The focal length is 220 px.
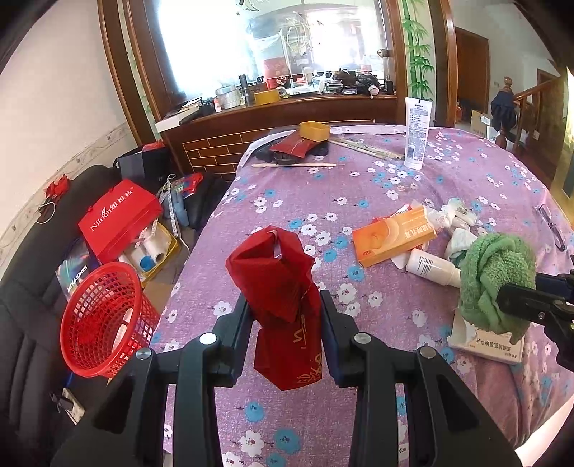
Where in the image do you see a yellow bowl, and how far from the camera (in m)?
(315, 130), 0.469 m

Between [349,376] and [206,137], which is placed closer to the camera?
[349,376]

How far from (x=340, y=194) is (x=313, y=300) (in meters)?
0.31

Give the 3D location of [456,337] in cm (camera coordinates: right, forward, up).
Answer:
(17.9, 16.3, -10.4)

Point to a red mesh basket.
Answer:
(104,320)

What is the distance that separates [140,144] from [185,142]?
0.41 m

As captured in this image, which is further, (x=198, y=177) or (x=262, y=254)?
(x=198, y=177)

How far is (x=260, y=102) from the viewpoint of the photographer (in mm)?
794

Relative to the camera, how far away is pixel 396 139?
1.781 ft

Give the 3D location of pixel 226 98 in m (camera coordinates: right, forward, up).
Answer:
(-0.278, 0.853, 0.654)

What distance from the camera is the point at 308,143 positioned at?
1.551 feet

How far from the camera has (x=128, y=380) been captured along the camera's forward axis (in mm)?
48

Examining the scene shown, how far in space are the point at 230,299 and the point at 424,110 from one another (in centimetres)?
48.9

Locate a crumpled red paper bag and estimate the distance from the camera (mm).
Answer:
(276,284), 98 mm

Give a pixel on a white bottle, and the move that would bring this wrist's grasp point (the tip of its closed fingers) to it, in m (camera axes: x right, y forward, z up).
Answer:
(432, 268), offset (0.171, 0.084, 0.001)

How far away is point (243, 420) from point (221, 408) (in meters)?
0.03

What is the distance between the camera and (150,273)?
26.96 inches

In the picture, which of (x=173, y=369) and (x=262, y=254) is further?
(x=262, y=254)

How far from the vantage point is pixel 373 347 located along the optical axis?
7.1 centimetres

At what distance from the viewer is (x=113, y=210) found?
0.72 m

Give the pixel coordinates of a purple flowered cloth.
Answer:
(323, 187)

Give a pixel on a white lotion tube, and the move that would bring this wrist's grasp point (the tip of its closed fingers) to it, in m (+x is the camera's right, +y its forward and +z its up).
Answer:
[416, 133], offset (0.274, 0.234, 0.257)

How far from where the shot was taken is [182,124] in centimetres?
87.9
